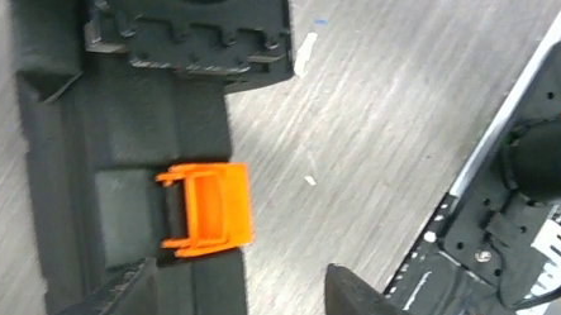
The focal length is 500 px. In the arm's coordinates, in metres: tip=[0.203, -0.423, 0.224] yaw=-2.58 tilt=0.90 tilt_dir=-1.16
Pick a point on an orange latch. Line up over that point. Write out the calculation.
Orange latch: at (217, 187)
Spot straight below the gripper: (214, 254)
Error right in the image ≈ 0.000 m
Error up in the image ≈ 0.028 m
Image right, in the arm's axes = (cos(yaw), sin(yaw)) = (cos(-2.58), sin(-2.58)) = (-0.846, -0.533)
Image up, in the arm's axes = (-sin(yaw), cos(yaw)) = (0.533, -0.846)
Move = error right × image right + error up × image up = 0.000 × (-0.846, -0.533) + 0.028 × (0.533, -0.846) = (0.015, -0.024) m
New position = tip + move = (0.203, -0.423) + (0.015, -0.024) = (0.218, -0.447) m
Distance to move = √(0.015² + (-0.024)²) = 0.028 m
Lined up already (within 0.02 m)? 0.028 ≥ 0.02, so no
